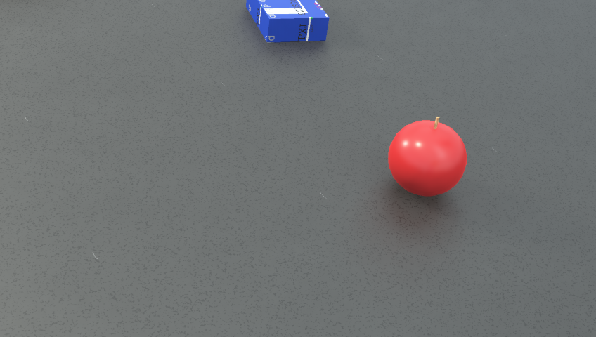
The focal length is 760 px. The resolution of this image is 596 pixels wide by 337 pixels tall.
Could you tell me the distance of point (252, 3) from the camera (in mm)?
844

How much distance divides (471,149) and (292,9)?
10.15 inches

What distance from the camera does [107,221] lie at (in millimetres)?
547

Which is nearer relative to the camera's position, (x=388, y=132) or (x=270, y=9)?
(x=388, y=132)

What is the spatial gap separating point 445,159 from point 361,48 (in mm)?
272

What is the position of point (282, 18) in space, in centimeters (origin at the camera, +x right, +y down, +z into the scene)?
(-1.6, -15.6, 79.3)

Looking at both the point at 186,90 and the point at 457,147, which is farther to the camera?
the point at 186,90

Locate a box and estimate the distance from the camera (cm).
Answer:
(289,20), 79.7 cm

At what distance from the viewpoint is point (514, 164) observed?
0.670 m

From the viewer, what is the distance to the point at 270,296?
50.5cm

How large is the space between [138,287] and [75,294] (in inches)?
1.54

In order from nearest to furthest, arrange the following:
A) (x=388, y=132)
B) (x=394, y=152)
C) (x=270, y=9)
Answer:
1. (x=394, y=152)
2. (x=388, y=132)
3. (x=270, y=9)

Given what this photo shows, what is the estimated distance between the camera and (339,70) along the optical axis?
774 mm

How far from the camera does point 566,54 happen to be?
87.1cm

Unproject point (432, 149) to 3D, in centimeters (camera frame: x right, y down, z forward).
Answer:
(10.2, -1.4, 58.0)

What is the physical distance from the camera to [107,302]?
48.4 centimetres

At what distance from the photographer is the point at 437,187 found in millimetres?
590

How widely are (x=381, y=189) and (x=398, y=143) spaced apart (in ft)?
0.142
